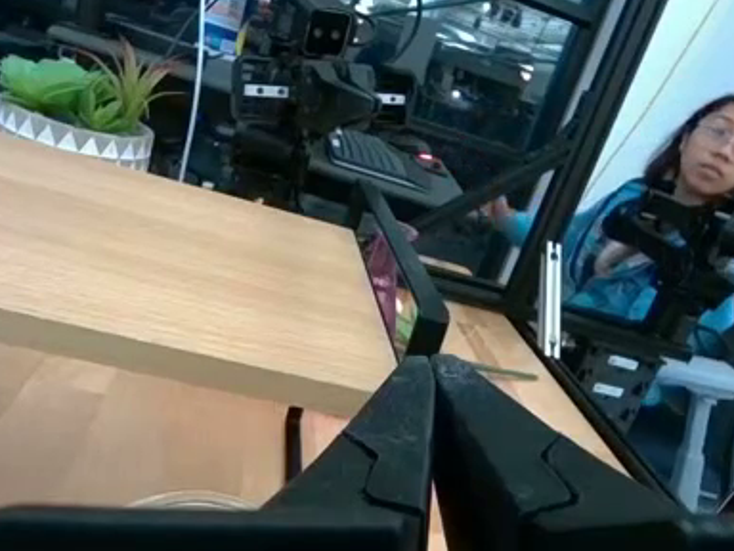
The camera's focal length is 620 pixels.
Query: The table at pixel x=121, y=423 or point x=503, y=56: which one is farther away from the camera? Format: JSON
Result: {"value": "point x=503, y=56"}
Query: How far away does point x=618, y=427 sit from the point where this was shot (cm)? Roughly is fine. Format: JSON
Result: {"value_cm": 61}
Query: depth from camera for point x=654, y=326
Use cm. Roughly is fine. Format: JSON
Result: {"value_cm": 90}
